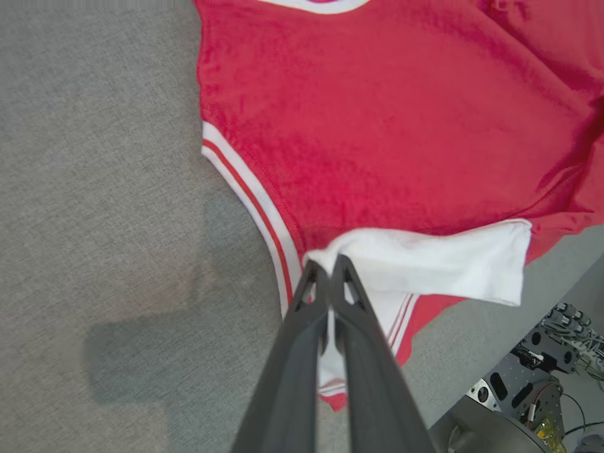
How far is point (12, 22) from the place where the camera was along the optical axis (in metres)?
0.170

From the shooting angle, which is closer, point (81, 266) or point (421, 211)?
point (81, 266)

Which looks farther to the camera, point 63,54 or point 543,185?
point 543,185

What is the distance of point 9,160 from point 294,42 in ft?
0.534

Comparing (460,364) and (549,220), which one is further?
(460,364)

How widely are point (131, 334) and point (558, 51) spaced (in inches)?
14.44

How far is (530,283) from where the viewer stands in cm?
26.5

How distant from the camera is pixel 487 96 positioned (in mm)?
218

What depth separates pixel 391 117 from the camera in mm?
201

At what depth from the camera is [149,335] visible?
18.0cm

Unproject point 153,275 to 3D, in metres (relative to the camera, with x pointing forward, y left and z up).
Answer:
(0.180, 0.081, -0.027)

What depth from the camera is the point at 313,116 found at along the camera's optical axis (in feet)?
0.615

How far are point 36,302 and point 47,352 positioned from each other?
2.6cm

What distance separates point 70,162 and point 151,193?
4.2 centimetres

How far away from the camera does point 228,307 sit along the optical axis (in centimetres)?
18.9

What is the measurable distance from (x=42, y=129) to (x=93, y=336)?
4.37 inches

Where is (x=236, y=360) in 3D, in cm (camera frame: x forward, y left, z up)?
(19.1, 3.8, -8.0)

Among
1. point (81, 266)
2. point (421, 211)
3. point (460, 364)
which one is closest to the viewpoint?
point (81, 266)

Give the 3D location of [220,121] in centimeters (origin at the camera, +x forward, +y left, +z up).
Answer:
(18.0, 4.6, 5.9)

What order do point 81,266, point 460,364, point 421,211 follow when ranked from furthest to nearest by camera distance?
point 460,364
point 421,211
point 81,266

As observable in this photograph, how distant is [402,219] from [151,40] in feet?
0.613

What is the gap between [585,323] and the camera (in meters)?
0.498

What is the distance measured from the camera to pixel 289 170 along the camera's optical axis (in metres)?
0.188
